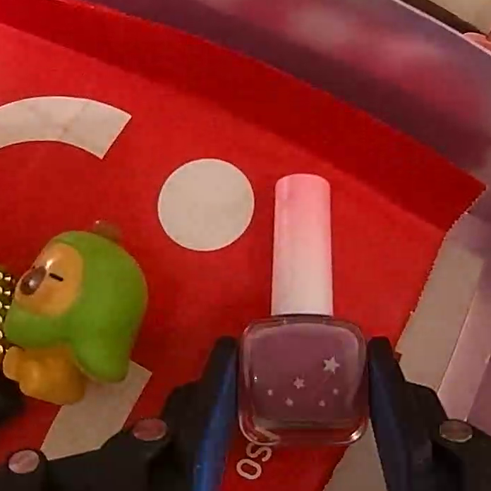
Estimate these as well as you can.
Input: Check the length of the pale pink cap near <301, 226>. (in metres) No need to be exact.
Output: 0.04 metres
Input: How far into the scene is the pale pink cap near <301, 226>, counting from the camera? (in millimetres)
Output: 125 millimetres
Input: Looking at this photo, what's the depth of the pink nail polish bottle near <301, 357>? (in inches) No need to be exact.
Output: 4 inches
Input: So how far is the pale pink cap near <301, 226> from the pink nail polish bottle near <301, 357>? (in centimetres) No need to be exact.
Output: 4 centimetres
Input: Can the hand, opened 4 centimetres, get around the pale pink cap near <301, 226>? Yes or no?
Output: Yes
